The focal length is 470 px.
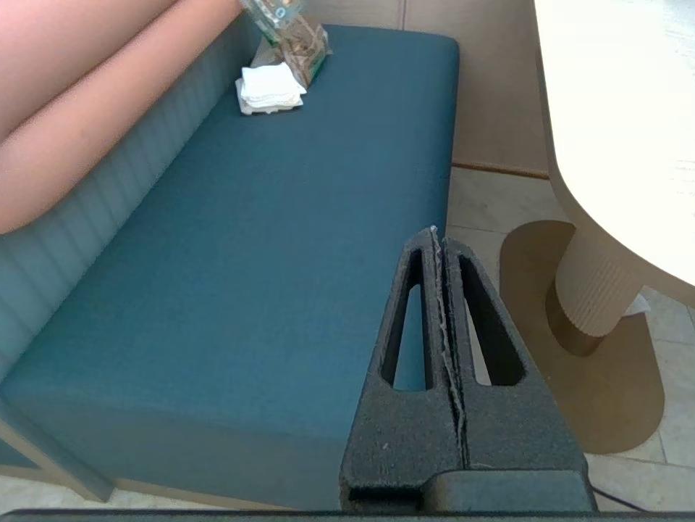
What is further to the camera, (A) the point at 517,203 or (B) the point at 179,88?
(A) the point at 517,203

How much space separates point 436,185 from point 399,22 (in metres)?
0.783

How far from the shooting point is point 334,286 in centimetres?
67.3

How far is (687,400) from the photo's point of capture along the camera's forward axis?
3.312ft

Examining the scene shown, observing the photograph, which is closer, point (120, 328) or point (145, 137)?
point (120, 328)

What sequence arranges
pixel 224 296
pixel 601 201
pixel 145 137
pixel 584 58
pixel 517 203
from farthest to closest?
pixel 517 203 > pixel 145 137 > pixel 224 296 > pixel 584 58 > pixel 601 201

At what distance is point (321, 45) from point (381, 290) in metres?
0.718

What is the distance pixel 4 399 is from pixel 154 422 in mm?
191

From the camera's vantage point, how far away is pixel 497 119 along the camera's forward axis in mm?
1511

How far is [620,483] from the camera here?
0.899 meters

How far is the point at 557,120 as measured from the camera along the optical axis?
1.469ft

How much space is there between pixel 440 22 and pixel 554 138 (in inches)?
42.97

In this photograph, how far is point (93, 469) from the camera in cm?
78.8

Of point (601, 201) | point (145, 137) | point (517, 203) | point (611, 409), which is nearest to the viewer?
point (601, 201)

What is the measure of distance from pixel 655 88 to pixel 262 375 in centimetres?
56.9

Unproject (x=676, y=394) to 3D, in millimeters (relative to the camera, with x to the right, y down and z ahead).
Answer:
(769, 311, 1021)

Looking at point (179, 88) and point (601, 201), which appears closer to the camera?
point (601, 201)

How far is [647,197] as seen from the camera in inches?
14.54

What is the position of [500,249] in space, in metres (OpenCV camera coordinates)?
(0.448, -0.036, 1.336)

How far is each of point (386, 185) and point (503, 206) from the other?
804 mm

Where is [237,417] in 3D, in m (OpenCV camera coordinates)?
(-0.122, 0.177, 0.543)

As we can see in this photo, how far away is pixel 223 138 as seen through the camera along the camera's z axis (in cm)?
93.3

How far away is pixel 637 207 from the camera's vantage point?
0.360 m
